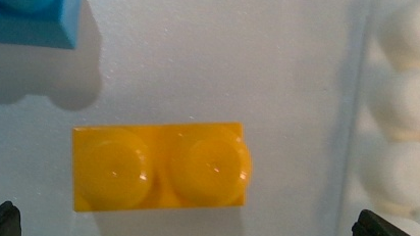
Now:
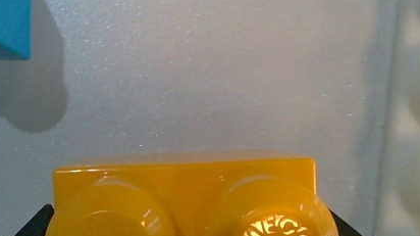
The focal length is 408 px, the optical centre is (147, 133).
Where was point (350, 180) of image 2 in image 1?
[323, 167]
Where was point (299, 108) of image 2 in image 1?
[286, 107]
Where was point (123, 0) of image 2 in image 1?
[153, 10]
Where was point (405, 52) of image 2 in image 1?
[368, 69]
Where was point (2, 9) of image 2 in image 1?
[68, 5]
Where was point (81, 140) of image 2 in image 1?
[110, 120]
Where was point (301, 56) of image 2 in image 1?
[289, 67]
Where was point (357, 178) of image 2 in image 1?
[328, 166]
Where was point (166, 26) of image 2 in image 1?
[186, 34]
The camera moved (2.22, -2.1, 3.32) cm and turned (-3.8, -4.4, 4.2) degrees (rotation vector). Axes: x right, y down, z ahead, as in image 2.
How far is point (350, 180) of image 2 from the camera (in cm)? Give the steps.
Same point in image 1: (323, 167)
Lens distortion: small
With the camera's turn undone = (323, 167) rotated by (3.8, 4.4, -4.2) degrees = (362, 126)
Shift in y = 126 − 180 = -54 px
Pixels from centre = 126 − 133 = -7 px
Depth = (focal length × move down − pixels from centre × move ahead) ÷ shift = (408 × (-2.1) − (-7) × 3.32) ÷ (-54) = (-856.8 − (-23.24)) ÷ (-54) = -833.56 ÷ (-54) = 15.4 cm
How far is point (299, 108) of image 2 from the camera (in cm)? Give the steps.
Same point in image 1: (286, 107)
Lens distortion: small
With the camera's turn undone = (286, 107) rotated by (3.8, 4.4, -4.2) degrees = (320, 67)
Shift in y = 67 − 108 = -41 px
Pixels from centre = 67 − 133 = -66 px
Depth = (focal length × move down − pixels from centre × move ahead) ÷ shift = (408 × (-2.1) − (-66) × 3.32) ÷ (-41) = (-856.8 − (-219.12)) ÷ (-41) = -637.68 ÷ (-41) = 15.6 cm
